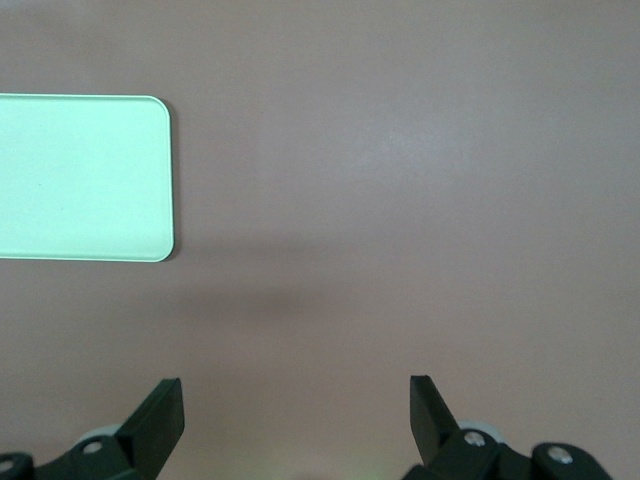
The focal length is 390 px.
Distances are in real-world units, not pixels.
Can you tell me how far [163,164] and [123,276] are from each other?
0.20 metres

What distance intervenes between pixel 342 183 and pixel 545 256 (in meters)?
0.35

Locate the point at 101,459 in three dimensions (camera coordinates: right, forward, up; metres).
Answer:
(-0.057, 0.098, -0.056)

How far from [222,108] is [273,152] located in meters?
0.10

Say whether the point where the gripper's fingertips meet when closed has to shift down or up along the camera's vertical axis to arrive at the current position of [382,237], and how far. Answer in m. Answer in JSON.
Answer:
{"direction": "up", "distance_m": 0.066}

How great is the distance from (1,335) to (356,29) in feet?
2.61

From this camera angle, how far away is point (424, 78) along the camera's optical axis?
1.938 ft

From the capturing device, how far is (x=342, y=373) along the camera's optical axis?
0.67 metres

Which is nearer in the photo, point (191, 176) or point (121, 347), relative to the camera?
point (191, 176)

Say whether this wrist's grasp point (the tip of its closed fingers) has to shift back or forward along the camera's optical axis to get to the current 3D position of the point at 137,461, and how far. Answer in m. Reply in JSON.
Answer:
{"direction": "back", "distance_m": 0.049}

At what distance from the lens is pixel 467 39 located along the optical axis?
1.903 feet

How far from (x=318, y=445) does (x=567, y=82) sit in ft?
2.38

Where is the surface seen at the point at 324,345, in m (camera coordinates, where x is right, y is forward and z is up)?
(0.003, 0.661, -0.177)

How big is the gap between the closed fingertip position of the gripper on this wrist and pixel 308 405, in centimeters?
56.3

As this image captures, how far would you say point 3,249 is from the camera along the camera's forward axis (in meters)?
0.65

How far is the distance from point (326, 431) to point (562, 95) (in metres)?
0.67

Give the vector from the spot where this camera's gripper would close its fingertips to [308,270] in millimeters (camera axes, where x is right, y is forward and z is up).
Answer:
(-12, 479, 12)

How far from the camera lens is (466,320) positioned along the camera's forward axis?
0.65 m

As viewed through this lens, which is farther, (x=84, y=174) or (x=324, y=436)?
(x=324, y=436)

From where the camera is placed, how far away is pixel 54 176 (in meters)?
0.63

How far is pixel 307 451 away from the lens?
27.23 inches

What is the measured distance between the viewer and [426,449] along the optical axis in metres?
0.13

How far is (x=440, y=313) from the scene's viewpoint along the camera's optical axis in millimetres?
644

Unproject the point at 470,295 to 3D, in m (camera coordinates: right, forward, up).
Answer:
(0.245, 0.638, -0.089)
